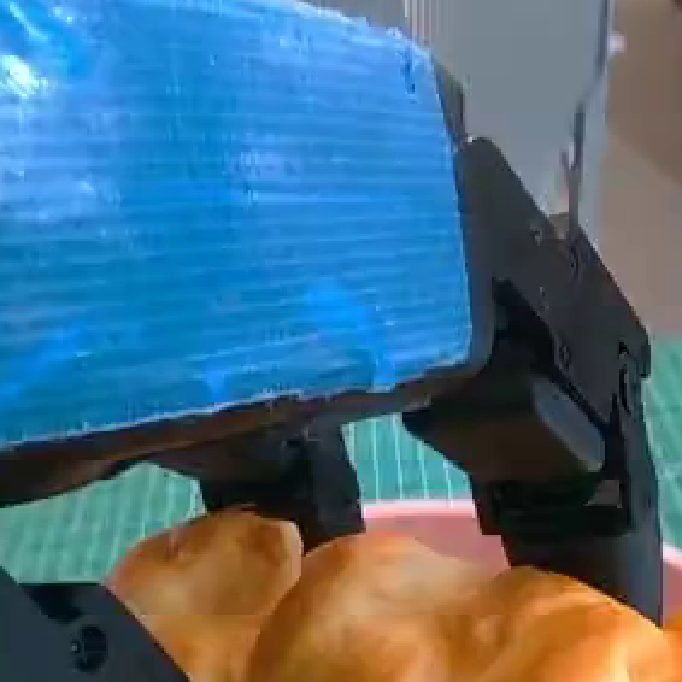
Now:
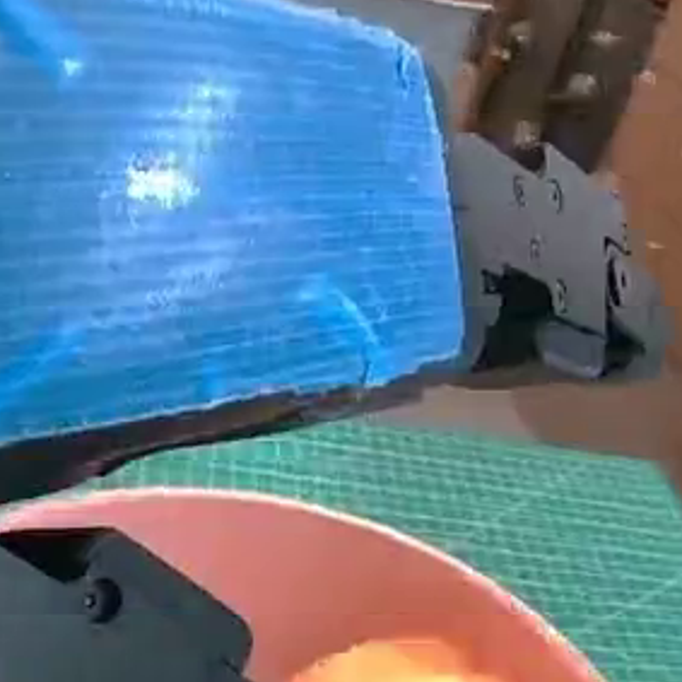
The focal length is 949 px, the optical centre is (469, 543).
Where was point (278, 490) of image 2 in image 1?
hidden
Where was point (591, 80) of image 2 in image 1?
out of view
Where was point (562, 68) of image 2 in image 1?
out of view
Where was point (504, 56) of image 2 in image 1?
out of view
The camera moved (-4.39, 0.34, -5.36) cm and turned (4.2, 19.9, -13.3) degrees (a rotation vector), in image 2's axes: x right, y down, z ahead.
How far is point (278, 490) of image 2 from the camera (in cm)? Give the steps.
Same point in image 1: hidden, so can't triangulate
Depth by eye ~ 44.1 cm
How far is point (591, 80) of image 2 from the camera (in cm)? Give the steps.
Same point in image 1: out of view, so can't triangulate
Depth by eye ~ 256.6 cm
